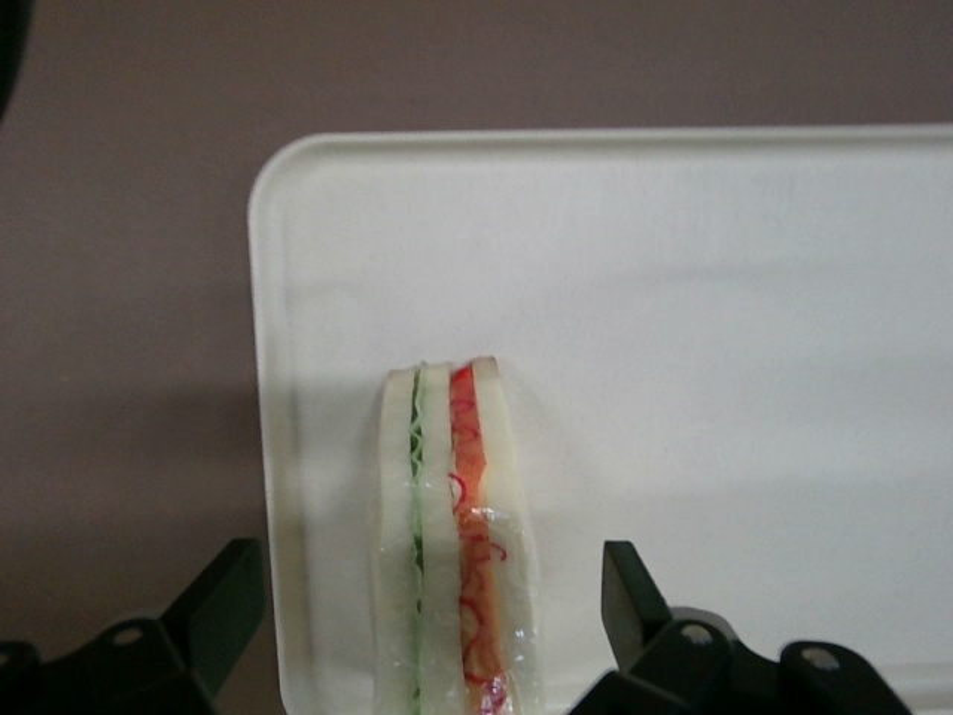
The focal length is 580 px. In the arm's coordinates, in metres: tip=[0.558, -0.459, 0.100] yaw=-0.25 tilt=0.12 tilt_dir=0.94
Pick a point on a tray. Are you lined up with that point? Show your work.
Tray: at (715, 298)
Going straight down, the gripper lands at: (439, 518)
Gap right in the image ≈ 0.122 m
Gap up in the image ≈ 0.077 m
Image right, in the arm's axes = (cos(yaw), sin(yaw)) = (cos(-0.25), sin(-0.25)) = (0.969, -0.247)
Image up, in the arm's axes = (-sin(yaw), cos(yaw)) = (0.247, 0.969)
Move = gap right * image right + gap up * image up = 0.122 * (0.969, -0.247) + 0.077 * (0.247, 0.969) = (0.137, 0.044) m
Goal = tip + move = (0.558, -0.459) + (0.137, 0.044) = (0.695, -0.415) m
Length of the move = sqrt(0.137^2 + 0.044^2) = 0.144 m
Lined up (within 0.02 m)? 0.144 >= 0.02, so no
